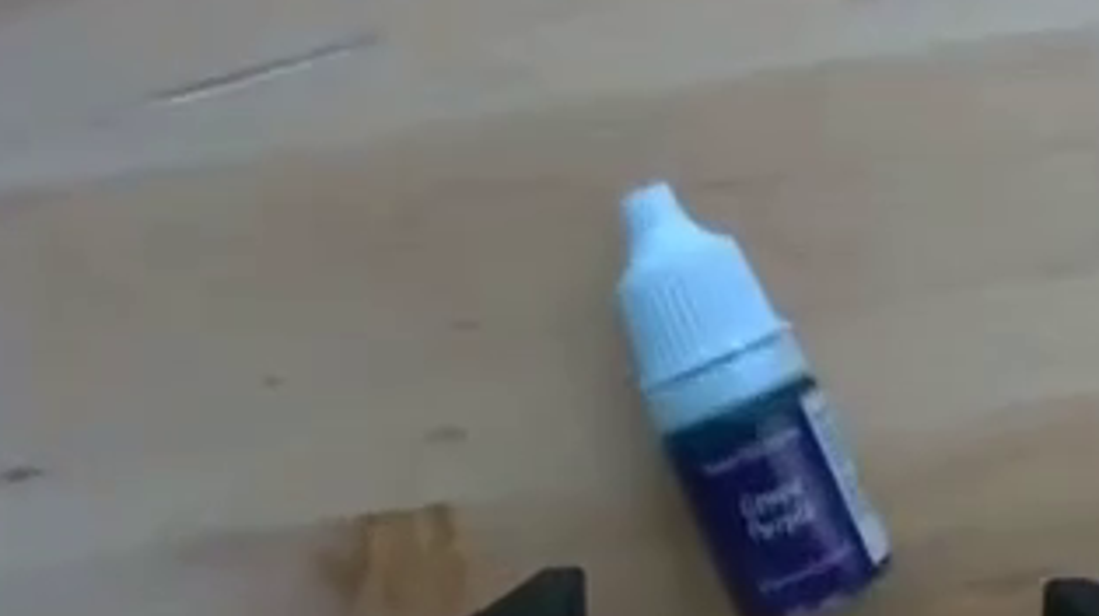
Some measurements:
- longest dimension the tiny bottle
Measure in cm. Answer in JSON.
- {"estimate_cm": 4.9}
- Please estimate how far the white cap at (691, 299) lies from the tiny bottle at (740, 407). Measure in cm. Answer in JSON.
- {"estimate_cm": 1.3}
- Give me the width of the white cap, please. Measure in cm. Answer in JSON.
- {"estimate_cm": 1.4}
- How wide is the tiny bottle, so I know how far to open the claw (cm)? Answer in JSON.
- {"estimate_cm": 1.7}
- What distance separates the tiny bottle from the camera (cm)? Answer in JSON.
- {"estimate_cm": 11.8}
